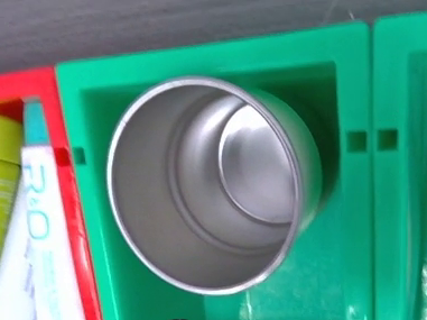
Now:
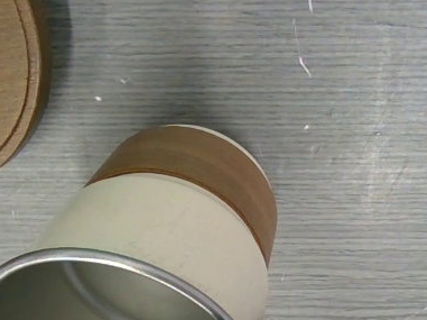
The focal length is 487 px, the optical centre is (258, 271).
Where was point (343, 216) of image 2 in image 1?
out of view
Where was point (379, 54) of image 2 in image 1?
out of view
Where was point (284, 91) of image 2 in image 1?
out of view
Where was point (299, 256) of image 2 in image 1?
out of view
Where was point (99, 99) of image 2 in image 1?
out of view
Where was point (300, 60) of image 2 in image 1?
out of view
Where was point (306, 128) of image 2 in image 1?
out of view
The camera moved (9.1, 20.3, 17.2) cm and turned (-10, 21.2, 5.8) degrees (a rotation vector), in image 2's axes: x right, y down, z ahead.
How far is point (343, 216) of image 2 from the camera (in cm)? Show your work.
Same point in image 1: out of view, so can't triangulate
Estimated depth ~ 20.7 cm
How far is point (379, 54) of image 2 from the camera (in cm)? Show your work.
Same point in image 1: out of view, so can't triangulate
Estimated depth ~ 17.6 cm
